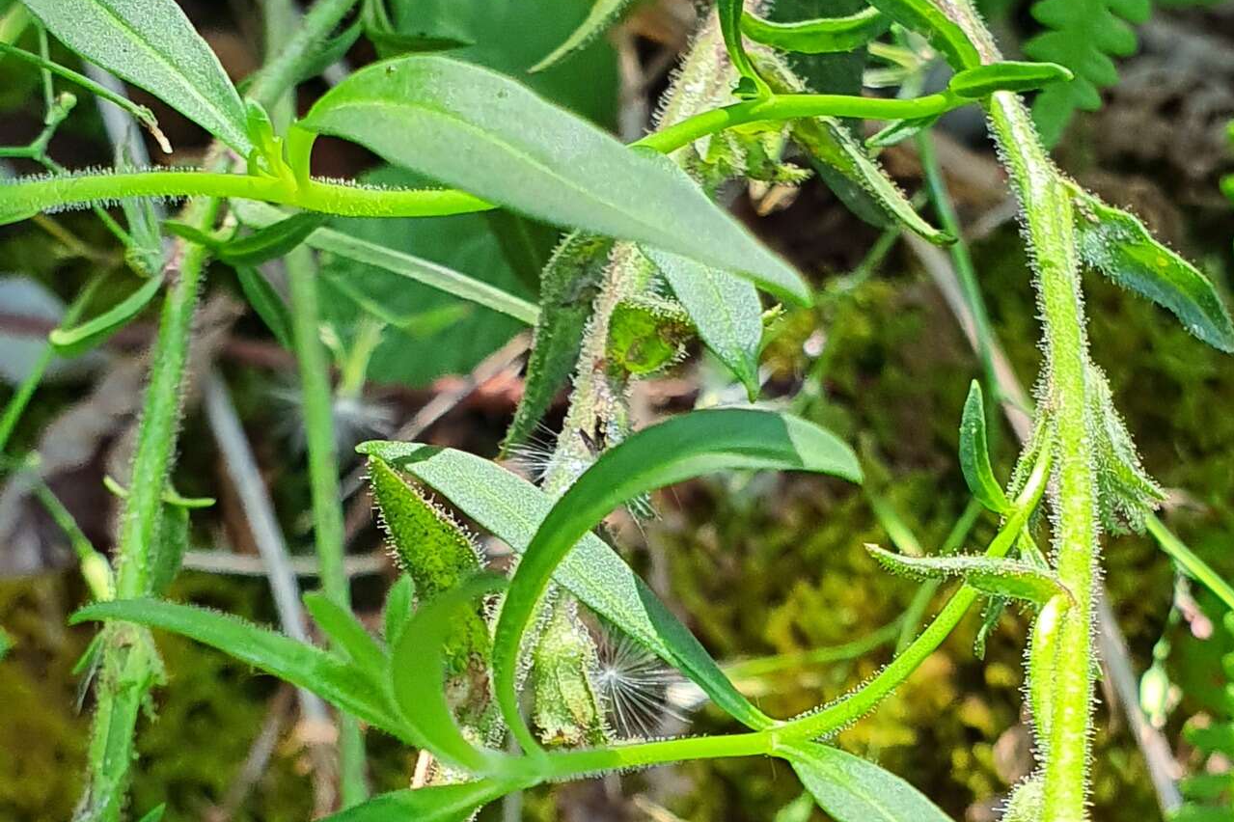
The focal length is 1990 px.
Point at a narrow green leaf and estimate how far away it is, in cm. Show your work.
Pixel: (536, 161)
Endpoints: (342, 82), (805, 287)
Apparent size = sqrt((805 - 342)^2 + (287 - 82)^2) = 506 px
Real size: about 3.3 cm
Distance = focal length * real size / apparent size = 1990 * 3.3 / 506 = 13.0 cm
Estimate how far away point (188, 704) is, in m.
0.281
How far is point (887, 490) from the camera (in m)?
0.294
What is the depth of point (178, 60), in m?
0.147
